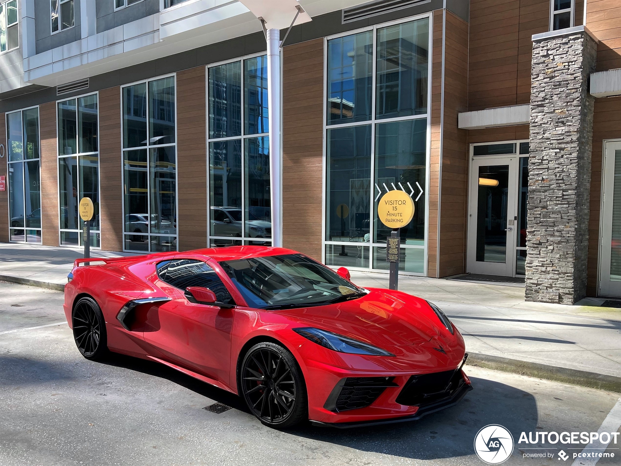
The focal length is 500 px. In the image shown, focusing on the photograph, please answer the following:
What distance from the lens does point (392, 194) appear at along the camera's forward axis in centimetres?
677

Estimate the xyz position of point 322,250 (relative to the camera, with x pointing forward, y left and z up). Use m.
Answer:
(12.48, -0.29, -0.44)

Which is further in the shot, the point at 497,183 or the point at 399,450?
the point at 497,183

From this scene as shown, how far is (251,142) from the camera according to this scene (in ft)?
45.6

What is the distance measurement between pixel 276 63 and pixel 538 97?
4.31m

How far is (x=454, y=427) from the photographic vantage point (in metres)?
3.79

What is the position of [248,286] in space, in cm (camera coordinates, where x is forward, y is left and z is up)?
(435, 54, -46)

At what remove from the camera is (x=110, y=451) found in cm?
337

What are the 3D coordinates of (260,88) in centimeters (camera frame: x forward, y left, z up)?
(1361, 133, 390)

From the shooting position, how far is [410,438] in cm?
357

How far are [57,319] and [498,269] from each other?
29.0ft

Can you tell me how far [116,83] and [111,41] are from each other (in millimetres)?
2020

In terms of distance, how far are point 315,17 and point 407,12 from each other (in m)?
2.47

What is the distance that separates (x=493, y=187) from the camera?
37.2ft

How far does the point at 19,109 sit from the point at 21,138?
118 centimetres

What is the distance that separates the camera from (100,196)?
17.9 meters

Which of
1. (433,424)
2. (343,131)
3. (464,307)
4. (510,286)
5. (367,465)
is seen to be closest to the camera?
(367,465)

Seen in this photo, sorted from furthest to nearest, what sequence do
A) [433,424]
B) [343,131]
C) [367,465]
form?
[343,131] > [433,424] > [367,465]

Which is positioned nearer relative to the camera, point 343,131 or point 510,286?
point 510,286

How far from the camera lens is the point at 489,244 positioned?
11.4 metres

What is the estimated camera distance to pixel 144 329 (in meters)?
4.84

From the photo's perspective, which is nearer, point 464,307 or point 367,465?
point 367,465

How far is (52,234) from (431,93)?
52.1ft
